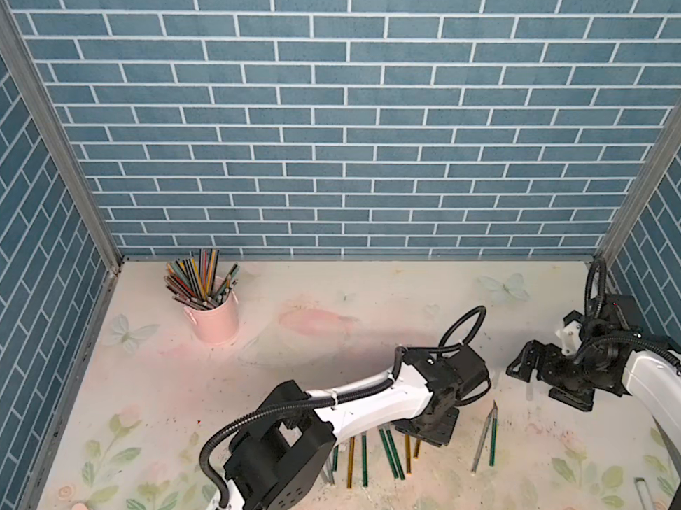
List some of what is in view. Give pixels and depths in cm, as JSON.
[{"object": "silver carving knife capped", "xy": [476, 459], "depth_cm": 91.9}, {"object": "pink metal pencil cup", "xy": [218, 324], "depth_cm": 102.4}, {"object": "coloured pencils bundle", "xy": [192, 278], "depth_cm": 100.0}]
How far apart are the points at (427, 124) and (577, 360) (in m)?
0.526
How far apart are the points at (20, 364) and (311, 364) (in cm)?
52.4
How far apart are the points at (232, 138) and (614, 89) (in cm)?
72.9
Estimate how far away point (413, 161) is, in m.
1.068
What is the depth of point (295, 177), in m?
1.094
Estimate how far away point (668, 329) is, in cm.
104.9
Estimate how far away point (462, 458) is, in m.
0.920
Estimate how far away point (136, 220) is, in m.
1.185
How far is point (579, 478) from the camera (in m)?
0.902
